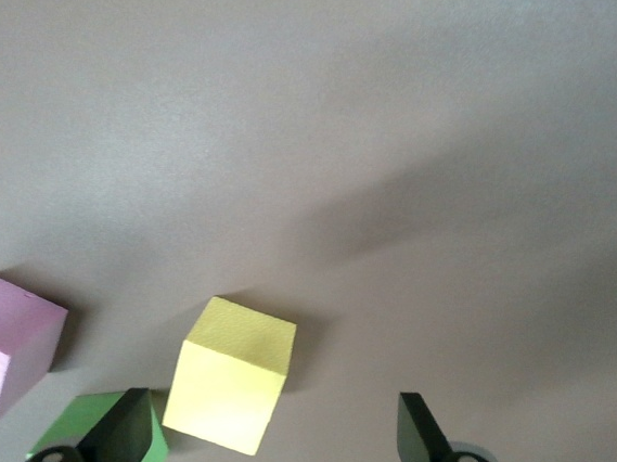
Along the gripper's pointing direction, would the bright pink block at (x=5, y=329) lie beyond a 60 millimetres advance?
Yes.
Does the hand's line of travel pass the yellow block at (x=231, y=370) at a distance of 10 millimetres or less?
No.
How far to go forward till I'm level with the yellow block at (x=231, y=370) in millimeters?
About 73 millimetres.
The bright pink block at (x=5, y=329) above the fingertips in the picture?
Yes.
